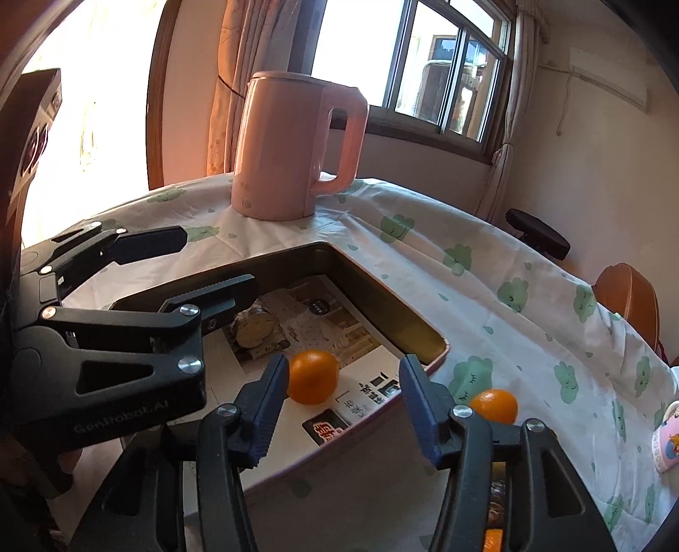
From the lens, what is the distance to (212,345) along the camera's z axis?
0.580ft

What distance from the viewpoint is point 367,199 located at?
375 mm

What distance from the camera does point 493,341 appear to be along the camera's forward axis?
0.232 metres

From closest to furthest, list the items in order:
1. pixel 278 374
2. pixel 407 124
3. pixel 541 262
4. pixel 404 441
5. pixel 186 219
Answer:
pixel 278 374 < pixel 404 441 < pixel 541 262 < pixel 186 219 < pixel 407 124

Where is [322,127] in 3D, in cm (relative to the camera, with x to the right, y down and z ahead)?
(-2.7, -22.2, 29.9)

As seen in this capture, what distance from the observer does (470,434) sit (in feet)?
0.197

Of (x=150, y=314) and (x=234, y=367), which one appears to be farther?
(x=234, y=367)

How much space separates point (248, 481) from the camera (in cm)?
11.0

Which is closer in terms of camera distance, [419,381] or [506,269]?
[419,381]

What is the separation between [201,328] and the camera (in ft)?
0.301

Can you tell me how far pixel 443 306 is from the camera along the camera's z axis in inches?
9.82

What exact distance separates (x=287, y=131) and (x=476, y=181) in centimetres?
202.9

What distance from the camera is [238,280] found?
0.382 feet

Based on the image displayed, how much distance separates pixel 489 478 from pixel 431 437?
0.025 metres

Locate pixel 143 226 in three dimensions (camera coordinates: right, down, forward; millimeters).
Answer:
(-278, -93, 277)

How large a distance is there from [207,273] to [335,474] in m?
0.161

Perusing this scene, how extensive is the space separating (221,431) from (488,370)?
0.714 feet

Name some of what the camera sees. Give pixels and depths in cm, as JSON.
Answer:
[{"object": "round orange fruit", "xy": [312, 376], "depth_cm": 14.8}, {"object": "shallow rectangular metal tin", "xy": [424, 339], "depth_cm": 17.8}, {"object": "tall pink plastic kettle", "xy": [293, 144], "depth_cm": 30.0}]
